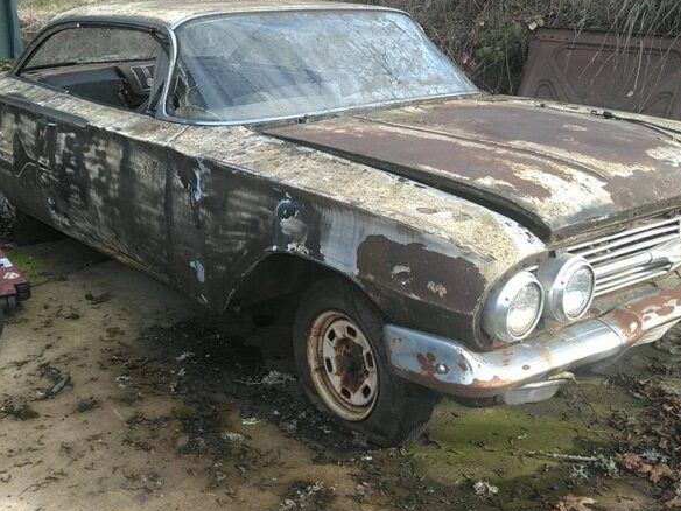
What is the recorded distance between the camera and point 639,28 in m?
6.01

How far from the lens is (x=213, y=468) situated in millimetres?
2953

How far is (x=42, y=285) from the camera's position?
459cm

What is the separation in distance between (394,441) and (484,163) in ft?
3.54

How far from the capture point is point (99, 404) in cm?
336

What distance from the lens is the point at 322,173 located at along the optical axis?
287cm

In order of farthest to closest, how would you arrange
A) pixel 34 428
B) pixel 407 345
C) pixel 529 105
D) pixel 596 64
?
pixel 596 64
pixel 529 105
pixel 34 428
pixel 407 345

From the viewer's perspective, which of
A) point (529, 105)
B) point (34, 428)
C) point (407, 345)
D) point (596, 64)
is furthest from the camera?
point (596, 64)

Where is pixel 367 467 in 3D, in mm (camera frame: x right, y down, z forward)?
(103, 798, 2974)

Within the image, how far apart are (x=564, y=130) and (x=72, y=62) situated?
11.0 feet

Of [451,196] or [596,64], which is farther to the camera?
[596,64]

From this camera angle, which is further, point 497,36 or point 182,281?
point 497,36

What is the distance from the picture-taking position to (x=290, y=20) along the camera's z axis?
389 cm

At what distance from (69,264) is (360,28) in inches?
92.8

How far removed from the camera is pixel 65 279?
468 centimetres

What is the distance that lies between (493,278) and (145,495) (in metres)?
1.47

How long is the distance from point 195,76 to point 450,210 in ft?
5.16

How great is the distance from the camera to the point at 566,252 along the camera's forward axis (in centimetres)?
264

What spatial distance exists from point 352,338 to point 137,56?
379 centimetres

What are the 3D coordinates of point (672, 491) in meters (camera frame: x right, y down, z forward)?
(1.19, 0.85, 2.88)

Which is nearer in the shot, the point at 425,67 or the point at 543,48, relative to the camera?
the point at 425,67

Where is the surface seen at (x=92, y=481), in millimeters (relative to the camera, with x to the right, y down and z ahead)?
(-913, 831, 2869)

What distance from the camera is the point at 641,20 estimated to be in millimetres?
6019
